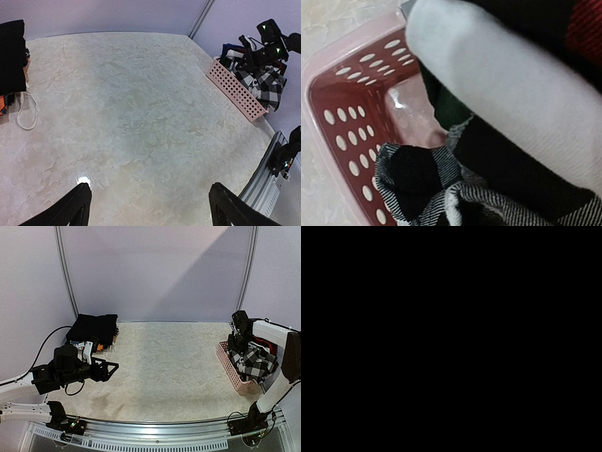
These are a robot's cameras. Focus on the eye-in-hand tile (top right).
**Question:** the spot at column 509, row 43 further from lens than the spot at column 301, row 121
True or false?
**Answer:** False

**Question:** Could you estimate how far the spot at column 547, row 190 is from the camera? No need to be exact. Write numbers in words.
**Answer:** Six centimetres

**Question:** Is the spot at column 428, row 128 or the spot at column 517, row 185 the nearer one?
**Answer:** The spot at column 517, row 185

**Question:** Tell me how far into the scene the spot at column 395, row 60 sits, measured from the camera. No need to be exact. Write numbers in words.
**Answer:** Fifteen centimetres

